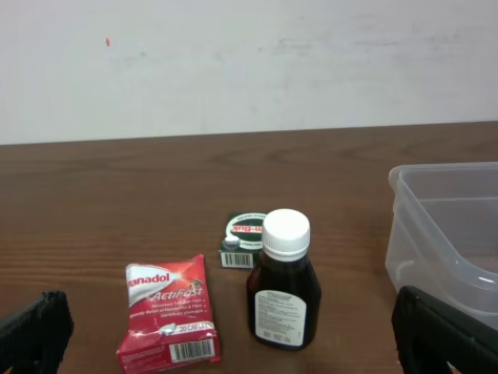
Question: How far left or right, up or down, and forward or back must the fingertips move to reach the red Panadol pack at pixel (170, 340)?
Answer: left 3.6 centimeters; down 12.9 centimeters; forward 9.4 centimeters

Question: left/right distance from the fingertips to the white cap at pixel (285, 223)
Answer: right 3.9 centimeters

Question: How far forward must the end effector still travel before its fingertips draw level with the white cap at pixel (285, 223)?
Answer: ~11.1 centimeters

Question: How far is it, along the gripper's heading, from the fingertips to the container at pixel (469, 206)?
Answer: ~19.1 centimeters

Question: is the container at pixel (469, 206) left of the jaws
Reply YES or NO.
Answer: NO

